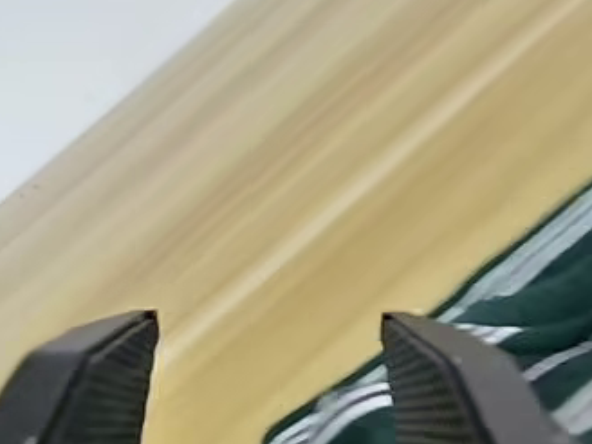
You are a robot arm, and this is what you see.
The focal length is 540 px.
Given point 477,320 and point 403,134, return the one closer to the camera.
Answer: point 477,320
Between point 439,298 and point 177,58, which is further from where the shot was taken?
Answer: point 177,58
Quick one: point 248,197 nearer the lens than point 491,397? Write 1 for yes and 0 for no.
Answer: 0
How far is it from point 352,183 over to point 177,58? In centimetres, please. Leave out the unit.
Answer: 27.0
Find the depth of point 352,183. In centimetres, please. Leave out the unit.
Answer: 26.3
